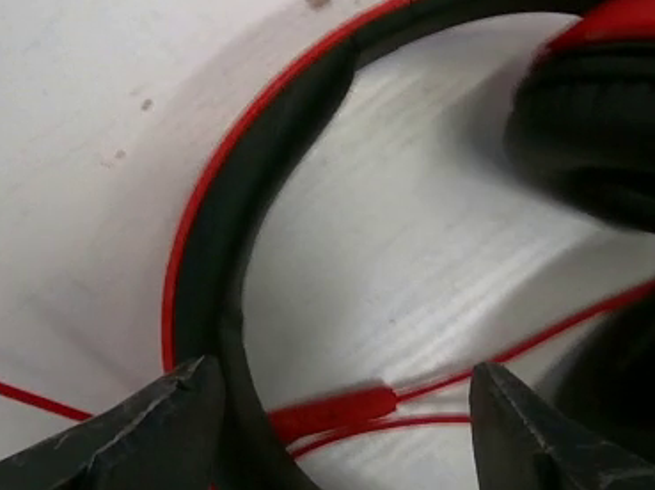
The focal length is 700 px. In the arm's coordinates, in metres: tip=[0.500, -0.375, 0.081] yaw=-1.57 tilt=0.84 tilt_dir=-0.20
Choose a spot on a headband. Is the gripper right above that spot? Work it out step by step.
Headband: at (219, 226)
Going straight down, the gripper lands at: (311, 344)
Error right in the picture: about -0.025 m
Error up in the picture: about 0.032 m
Picture right, in the arm's axes = (cos(yaw), sin(yaw)) = (cos(-1.57), sin(-1.57)) = (0.001, -1.000)
Picture up, in the arm's axes = (-sin(yaw), cos(yaw)) = (1.000, 0.001)
Move = error right * picture right + error up * picture up = -0.025 * (0.001, -1.000) + 0.032 * (1.000, 0.001) = (0.032, 0.025) m
New position = tip + move = (0.500, -0.375) + (0.032, 0.025) = (0.532, -0.350) m
Distance to move = sqrt(0.032^2 + 0.025^2) = 0.041 m
Lined up (within 0.02 m)? 0.041 >= 0.02, so no
